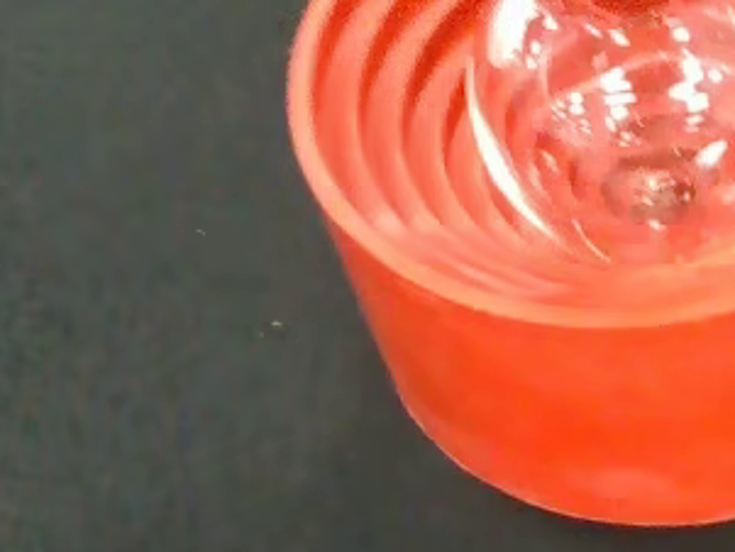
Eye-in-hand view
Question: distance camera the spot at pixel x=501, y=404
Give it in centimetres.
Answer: 19.1 cm

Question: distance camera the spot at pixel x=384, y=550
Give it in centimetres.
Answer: 21.5 cm

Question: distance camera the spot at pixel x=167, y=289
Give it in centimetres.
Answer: 25.2 cm

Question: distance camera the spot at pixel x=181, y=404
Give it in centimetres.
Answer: 23.8 cm

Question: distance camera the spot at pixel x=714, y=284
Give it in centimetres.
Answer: 17.6 cm

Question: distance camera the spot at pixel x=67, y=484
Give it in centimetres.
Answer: 23.4 cm

